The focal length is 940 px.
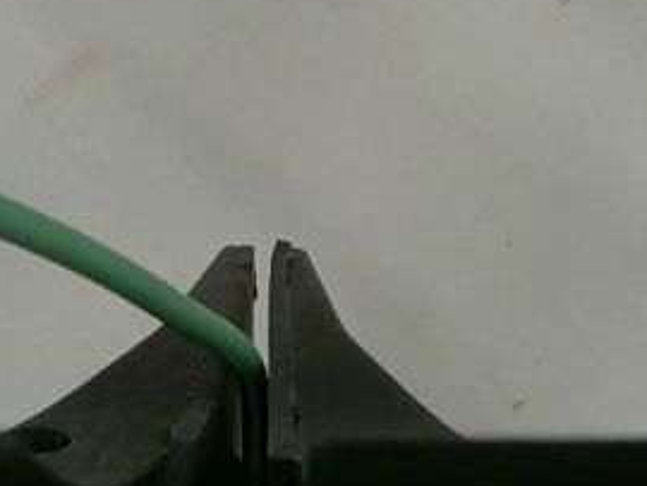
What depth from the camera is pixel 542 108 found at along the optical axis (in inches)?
9.94

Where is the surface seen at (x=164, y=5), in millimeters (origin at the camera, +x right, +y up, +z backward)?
(-52, 77, -299)

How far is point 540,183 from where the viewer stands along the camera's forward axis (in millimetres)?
244

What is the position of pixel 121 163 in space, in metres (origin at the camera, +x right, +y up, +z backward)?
(-0.060, 0.024, -0.276)

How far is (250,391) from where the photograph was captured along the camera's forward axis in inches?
3.72

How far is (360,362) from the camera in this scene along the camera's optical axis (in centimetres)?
9.9

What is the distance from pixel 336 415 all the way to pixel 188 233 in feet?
0.594

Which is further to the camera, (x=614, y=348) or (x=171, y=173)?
(x=171, y=173)

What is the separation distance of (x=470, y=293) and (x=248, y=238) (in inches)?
2.44

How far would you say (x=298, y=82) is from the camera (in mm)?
274

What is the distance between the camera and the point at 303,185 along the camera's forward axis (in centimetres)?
25.9

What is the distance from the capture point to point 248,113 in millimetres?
274

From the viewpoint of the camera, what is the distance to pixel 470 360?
0.228m

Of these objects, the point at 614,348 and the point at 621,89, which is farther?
the point at 621,89

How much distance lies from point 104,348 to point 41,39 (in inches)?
4.53

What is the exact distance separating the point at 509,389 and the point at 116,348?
0.102 meters

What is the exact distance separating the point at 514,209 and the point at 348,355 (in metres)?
0.149

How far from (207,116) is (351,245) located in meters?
0.063

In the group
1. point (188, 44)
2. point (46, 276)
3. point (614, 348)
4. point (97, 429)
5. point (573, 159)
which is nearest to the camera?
point (97, 429)

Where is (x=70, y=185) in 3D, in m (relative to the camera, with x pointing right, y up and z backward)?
(-0.075, 0.017, -0.277)

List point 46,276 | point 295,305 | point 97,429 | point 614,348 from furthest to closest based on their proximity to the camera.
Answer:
point 46,276
point 614,348
point 295,305
point 97,429

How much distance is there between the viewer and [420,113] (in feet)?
0.855
